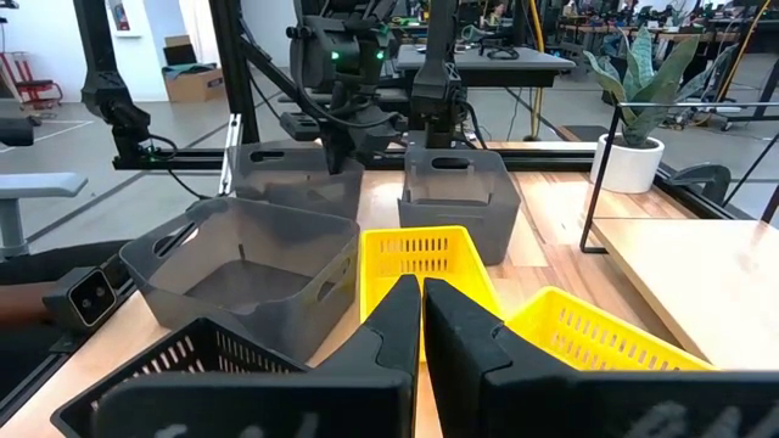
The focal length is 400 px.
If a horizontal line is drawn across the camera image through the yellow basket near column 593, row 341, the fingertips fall above it.
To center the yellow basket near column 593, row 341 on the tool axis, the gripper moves 156 millimeters right and 147 millimeters down.
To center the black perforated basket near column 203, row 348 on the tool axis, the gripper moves 157 millimeters left and 148 millimeters down.
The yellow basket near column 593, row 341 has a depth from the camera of 319 millimeters.
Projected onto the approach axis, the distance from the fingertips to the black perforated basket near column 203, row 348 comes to 160 millimeters.
